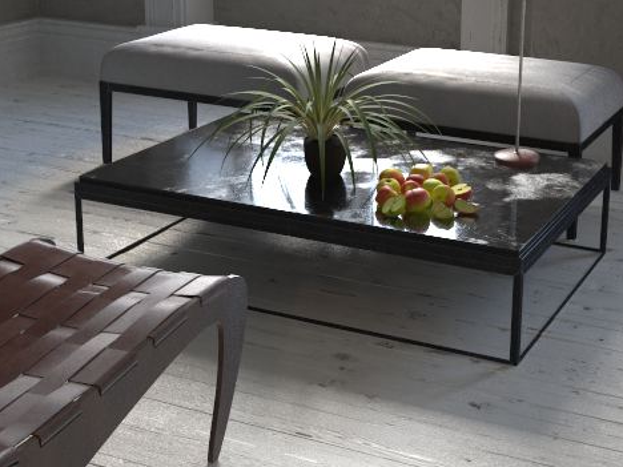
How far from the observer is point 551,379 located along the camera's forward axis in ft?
9.16

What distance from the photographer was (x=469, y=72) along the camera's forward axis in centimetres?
379

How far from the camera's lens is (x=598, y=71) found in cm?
390

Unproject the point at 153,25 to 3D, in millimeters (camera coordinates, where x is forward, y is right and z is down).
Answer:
(5473, -729, -962)

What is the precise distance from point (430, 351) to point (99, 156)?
2.04m

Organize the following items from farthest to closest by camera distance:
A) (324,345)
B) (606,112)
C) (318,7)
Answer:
(318,7)
(606,112)
(324,345)

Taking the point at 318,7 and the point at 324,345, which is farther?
the point at 318,7

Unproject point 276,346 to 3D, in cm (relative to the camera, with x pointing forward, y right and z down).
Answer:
(298, -9, 28)

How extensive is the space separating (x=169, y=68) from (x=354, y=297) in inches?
53.0

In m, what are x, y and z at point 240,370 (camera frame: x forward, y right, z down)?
(2.86, -0.17, 0.32)

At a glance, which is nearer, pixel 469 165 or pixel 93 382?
pixel 93 382

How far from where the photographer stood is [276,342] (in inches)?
118

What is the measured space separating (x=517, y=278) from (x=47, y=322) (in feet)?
3.59

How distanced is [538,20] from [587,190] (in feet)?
4.47

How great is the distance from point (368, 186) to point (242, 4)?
2500 millimetres

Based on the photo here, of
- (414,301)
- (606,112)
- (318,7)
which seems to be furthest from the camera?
(318,7)

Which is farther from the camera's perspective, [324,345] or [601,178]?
[601,178]

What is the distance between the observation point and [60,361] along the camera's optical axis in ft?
7.16

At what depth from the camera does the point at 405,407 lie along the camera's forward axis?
2677 millimetres

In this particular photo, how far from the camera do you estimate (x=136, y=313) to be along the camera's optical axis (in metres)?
2.30

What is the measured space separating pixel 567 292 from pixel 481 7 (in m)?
1.77

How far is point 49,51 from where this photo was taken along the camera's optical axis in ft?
19.1

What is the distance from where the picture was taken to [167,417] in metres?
2.66
